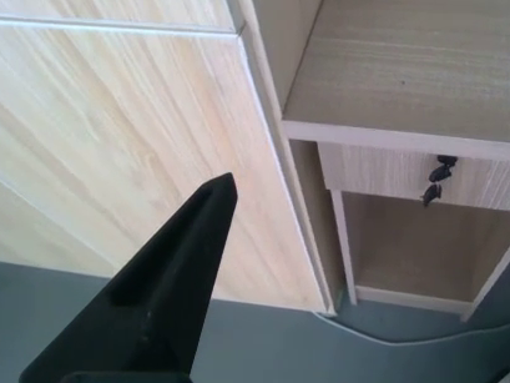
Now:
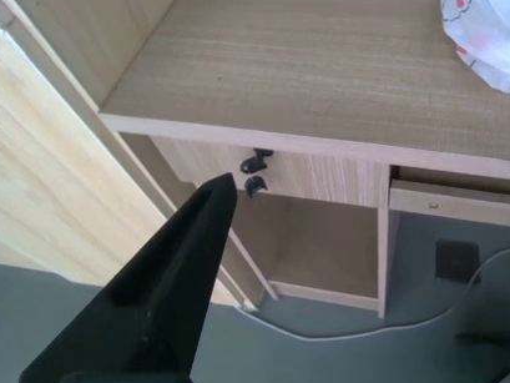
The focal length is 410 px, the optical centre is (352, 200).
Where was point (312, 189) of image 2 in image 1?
[478, 196]
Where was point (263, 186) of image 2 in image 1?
[438, 195]
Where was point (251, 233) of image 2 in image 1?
[353, 239]
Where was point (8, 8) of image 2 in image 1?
[242, 12]
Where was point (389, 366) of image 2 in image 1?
[478, 370]
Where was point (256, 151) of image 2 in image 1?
[439, 158]
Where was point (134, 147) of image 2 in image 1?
[295, 154]
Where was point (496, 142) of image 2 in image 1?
out of view
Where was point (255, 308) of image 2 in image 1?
[334, 313]
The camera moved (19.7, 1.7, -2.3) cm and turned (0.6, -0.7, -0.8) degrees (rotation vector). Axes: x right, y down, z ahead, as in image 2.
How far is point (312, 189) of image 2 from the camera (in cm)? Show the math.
Same point in image 1: (478, 196)
Lens distortion: small
With the camera's turn undone = (478, 196) rotated by (-0.6, 0.7, 0.8) degrees = (484, 202)
Shift in x = 484 - 312 = 172 px
Pixels from centre = 484 - 352 = 132 px
Depth = (focal length × move right - pixels from centre × move ahead) / shift = (410 × 19.7 - 132 × (-2.3)) / 172 = (8077 - (-303.6)) / 172 = 8380.6 / 172 = 48.7 cm
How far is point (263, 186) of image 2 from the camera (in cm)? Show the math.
Same point in image 1: (438, 195)
Lens distortion: small
With the camera's turn undone = (438, 195) rotated by (-0.6, 0.7, 0.8) degrees = (443, 201)
Shift in x = 443 - 263 = 180 px
Pixels from centre = 443 - 352 = 91 px
Depth = (focal length × move right - pixels from centre × move ahead) / shift = (410 × 19.7 - 91 × (-2.3)) / 180 = (8077 - (-209.3)) / 180 = 8286.3 / 180 = 46.0 cm
